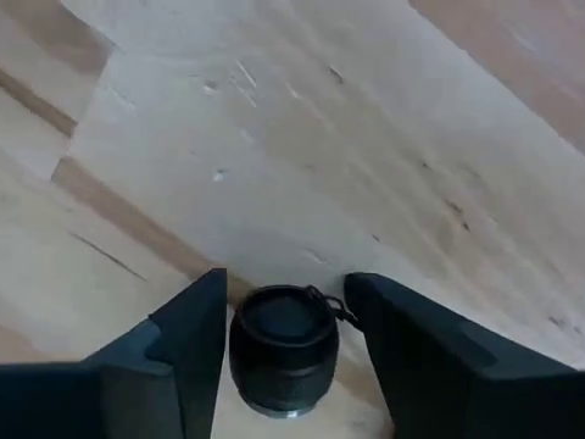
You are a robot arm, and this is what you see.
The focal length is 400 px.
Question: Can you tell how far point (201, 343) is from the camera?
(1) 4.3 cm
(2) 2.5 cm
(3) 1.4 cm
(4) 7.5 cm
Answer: (4) 7.5 cm

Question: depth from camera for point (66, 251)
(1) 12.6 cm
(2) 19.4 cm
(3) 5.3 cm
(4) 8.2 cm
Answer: (1) 12.6 cm

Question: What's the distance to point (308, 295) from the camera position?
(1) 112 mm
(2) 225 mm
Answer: (1) 112 mm

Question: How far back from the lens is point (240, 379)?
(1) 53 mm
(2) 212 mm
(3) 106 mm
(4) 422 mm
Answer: (3) 106 mm

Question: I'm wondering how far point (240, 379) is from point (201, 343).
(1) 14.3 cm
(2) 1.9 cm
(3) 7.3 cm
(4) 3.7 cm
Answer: (4) 3.7 cm

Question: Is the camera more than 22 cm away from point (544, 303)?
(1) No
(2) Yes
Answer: (1) No

